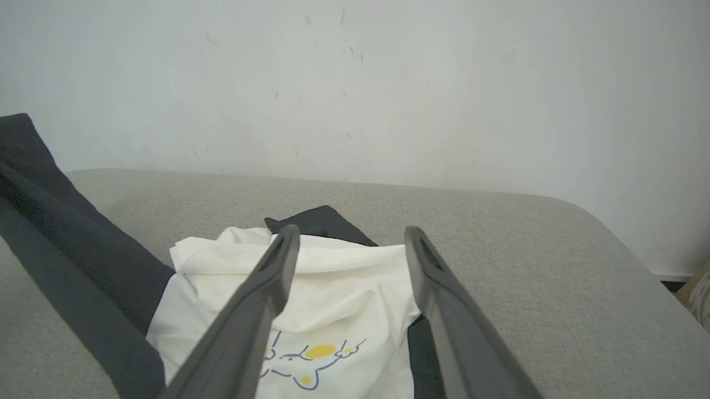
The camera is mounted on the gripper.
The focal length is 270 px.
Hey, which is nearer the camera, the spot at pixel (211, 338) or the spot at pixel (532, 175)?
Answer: the spot at pixel (211, 338)
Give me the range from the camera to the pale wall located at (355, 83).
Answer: 54.0 cm
